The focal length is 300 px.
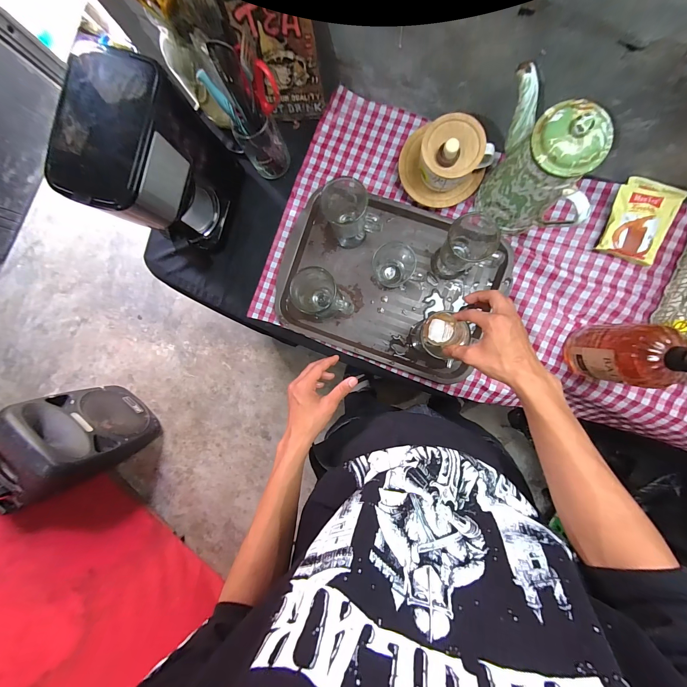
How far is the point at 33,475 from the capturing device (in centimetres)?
87.6

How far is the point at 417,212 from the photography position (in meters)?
0.578

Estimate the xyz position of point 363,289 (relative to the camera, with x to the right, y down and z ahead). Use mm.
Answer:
(41, -109, 608)

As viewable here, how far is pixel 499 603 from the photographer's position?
0.740 feet

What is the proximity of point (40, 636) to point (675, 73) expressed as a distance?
166.8 cm

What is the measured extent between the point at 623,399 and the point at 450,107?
597 millimetres

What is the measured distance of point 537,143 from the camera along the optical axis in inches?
15.33

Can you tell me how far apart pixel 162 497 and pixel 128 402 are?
459 millimetres

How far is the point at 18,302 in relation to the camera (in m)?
1.342

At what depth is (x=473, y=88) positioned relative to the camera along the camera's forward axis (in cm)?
46.7

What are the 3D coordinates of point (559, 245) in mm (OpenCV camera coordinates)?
(396, -180, 548)

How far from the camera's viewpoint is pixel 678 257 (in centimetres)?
50.5

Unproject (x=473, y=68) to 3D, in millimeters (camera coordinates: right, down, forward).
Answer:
(191, -404, 440)

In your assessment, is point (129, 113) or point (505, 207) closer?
point (129, 113)

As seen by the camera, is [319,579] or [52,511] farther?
[52,511]

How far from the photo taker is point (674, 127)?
1.334ft

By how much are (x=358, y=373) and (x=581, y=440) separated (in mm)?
960

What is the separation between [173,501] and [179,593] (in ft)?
1.132

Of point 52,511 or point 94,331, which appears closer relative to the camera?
point 52,511

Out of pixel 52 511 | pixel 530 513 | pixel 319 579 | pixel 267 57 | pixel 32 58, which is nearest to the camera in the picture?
pixel 319 579

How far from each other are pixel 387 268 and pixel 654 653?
0.540 metres

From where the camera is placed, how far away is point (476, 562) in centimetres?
26.3

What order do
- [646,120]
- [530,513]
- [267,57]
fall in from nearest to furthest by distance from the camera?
1. [530,513]
2. [646,120]
3. [267,57]
